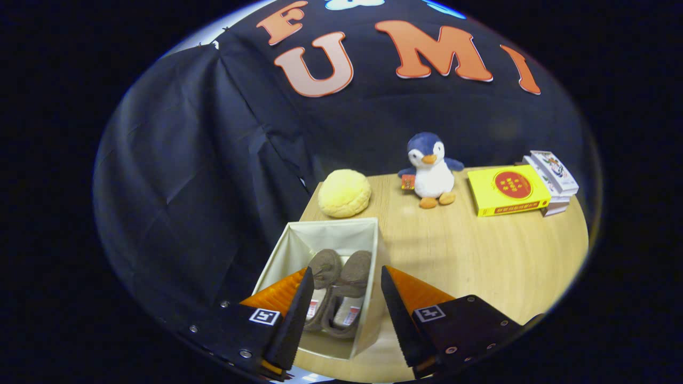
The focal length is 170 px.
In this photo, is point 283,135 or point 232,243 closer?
point 232,243

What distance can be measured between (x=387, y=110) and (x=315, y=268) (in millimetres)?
608

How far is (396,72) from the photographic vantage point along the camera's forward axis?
406mm

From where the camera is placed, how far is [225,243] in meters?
0.600

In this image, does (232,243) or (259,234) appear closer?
(232,243)

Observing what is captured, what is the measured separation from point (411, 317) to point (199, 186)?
0.783 m

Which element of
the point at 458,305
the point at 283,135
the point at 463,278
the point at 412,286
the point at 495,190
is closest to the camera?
the point at 458,305

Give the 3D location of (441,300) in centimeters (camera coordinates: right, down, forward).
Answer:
(5.6, 6.9, 7.6)

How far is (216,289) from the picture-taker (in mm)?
470

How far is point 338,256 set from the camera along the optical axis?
35.8 centimetres

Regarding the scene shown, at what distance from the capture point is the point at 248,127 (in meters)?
0.683

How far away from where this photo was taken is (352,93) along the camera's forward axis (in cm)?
52.6

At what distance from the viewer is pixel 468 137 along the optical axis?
0.498m

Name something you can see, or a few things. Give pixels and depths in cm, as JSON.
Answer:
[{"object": "open storage box", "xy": [277, 261], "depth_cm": 29.5}]

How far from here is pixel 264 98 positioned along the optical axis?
62.9 centimetres

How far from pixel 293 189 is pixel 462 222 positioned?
82.7cm

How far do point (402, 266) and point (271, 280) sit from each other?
27.5cm

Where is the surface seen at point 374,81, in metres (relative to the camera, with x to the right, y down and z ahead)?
(0.093, -0.456, 0.461)
